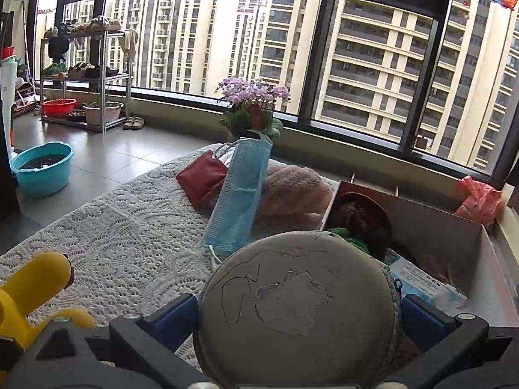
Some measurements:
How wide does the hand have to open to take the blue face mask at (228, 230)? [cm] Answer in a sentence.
To grasp the blue face mask at (228, 230), the gripper must open about 4.8cm.
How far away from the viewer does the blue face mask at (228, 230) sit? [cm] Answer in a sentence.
The blue face mask at (228, 230) lies at roughly 33.5cm from the camera.
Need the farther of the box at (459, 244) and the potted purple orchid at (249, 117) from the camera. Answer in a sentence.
Of the box at (459, 244) and the potted purple orchid at (249, 117), the one with the larger depth is the potted purple orchid.
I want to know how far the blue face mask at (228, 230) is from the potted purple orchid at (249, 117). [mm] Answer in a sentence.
From the blue face mask at (228, 230) to the potted purple orchid at (249, 117) it is 1469mm.
